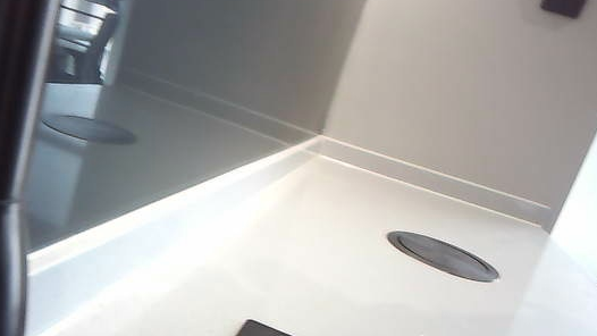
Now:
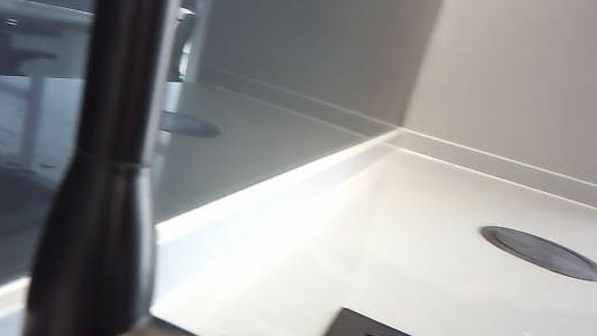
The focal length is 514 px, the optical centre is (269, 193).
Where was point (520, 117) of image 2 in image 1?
[430, 128]
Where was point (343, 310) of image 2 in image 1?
[247, 322]
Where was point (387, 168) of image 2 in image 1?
[307, 175]
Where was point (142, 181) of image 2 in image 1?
[10, 217]
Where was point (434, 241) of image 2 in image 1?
[344, 248]
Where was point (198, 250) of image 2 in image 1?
[102, 266]
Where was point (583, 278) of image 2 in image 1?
[477, 280]
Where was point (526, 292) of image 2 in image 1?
[425, 296]
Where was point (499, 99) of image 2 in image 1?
[412, 110]
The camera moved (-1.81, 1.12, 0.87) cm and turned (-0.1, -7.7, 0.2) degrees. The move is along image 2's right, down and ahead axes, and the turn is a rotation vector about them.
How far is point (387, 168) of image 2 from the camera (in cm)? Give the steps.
Match in image 1: (307, 175)
Lens distortion: small
Corrected for the turn = (307, 175) rotated by (0.1, 7.7, -0.2) degrees = (378, 173)
Shift in x = 378 - 387 = -9 px, too small to triangulate
Depth by eye: about 104.7 cm
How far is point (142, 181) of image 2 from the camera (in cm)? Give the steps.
Match in image 1: (10, 217)
Lens distortion: small
Corrected for the turn = (10, 217) rotated by (0.1, 7.7, -0.2) degrees = (92, 216)
Shift in x = 92 - 142 = -50 px
Pixels from centre = 92 - 269 = -177 px
Depth = (focal length * move right - pixels from centre * move ahead) / shift = (514 * (-1.81) - (-177) * 0.87) / (-50) = (-930.34 - (-153.99)) / (-50) = -776.35 / (-50) = 15.5 cm
